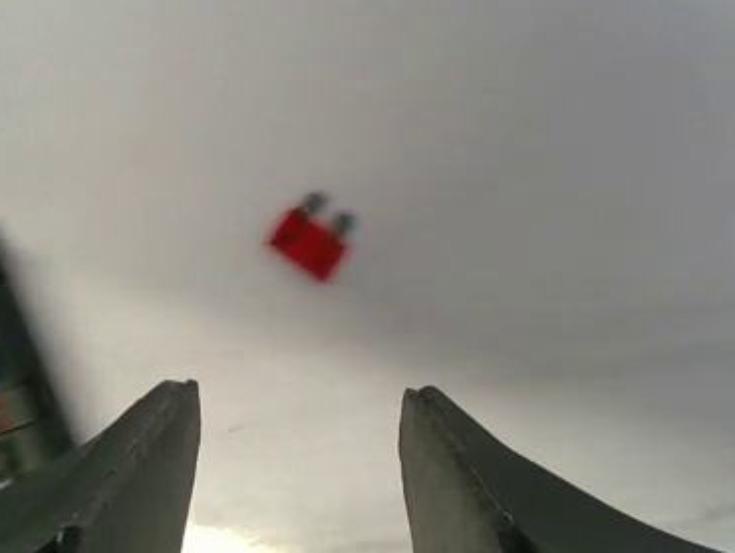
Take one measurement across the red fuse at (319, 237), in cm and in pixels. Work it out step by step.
True size ≈ 1.8 cm
Endpoints: (286, 214), (345, 255)
Apparent size = √((345 − 286)² + (255 − 214)²) = 72 px
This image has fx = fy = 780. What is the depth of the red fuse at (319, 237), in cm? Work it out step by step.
Depth = focal length × true size / apparent size = 780 × 1.8 / 72 = 19.5 cm
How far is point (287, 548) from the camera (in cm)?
21.7
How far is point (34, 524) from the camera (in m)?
0.08
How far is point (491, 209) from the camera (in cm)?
20.6
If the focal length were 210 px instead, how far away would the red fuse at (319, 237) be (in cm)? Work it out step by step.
Depth = focal length × true size / apparent size = 210 × 1.8 / 72 = 5.2 cm
